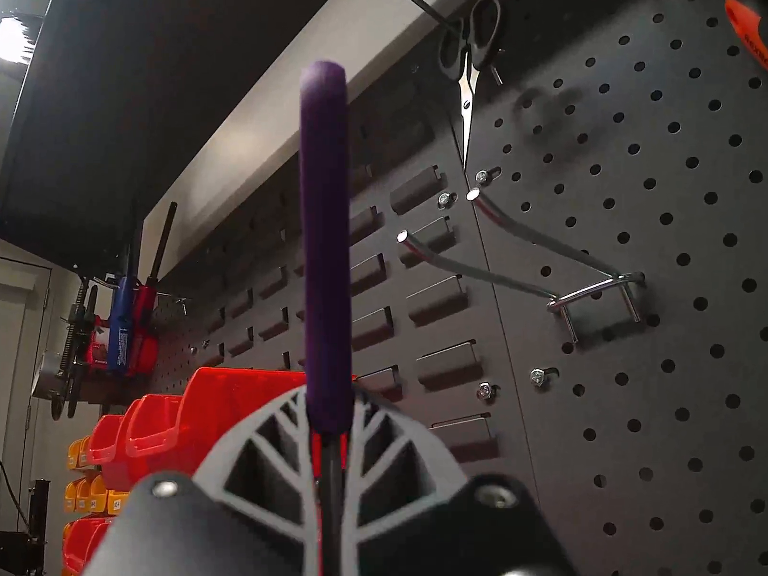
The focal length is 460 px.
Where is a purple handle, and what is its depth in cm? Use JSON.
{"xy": [322, 88], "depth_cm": 9.5}
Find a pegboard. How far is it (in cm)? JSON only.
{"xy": [729, 457], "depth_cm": 18.7}
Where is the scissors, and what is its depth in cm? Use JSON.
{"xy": [466, 53], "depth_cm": 31.0}
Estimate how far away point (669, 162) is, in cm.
24.1
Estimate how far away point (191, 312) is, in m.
0.71
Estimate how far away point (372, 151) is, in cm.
45.4
